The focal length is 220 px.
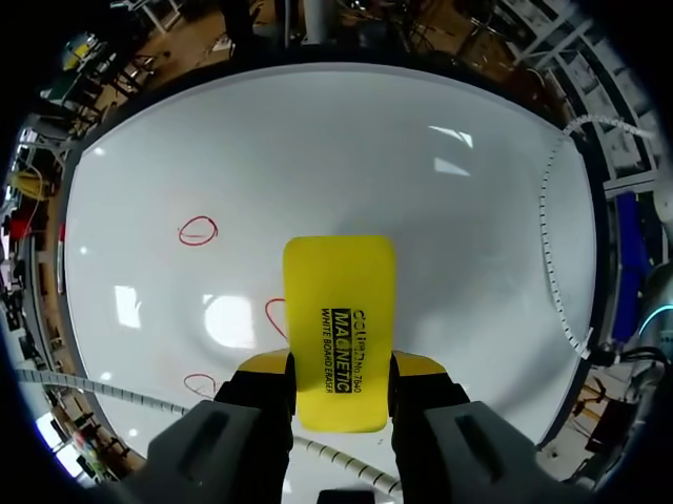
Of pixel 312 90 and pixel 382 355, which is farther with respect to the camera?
pixel 312 90

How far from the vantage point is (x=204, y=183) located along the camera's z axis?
15.2 cm

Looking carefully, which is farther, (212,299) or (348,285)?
(212,299)

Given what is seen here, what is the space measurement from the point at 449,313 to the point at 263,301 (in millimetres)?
145

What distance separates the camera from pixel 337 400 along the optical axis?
8.7 cm

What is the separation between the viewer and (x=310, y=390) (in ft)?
0.289

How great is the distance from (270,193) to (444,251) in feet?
0.455

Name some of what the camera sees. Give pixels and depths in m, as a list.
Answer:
- eraser (339, 316): 0.087 m

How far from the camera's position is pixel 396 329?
15.8 centimetres

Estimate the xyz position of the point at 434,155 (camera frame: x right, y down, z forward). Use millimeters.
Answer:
(76, -83, 158)

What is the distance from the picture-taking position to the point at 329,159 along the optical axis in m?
0.155

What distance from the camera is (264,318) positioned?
15.5 cm

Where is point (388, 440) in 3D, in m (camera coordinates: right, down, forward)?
(0.046, 0.181, 0.159)

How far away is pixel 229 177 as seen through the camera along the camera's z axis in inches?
6.02

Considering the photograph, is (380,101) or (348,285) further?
(380,101)

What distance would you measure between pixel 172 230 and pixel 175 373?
0.465ft

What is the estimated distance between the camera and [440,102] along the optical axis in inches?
6.18

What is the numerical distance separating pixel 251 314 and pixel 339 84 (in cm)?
20.8
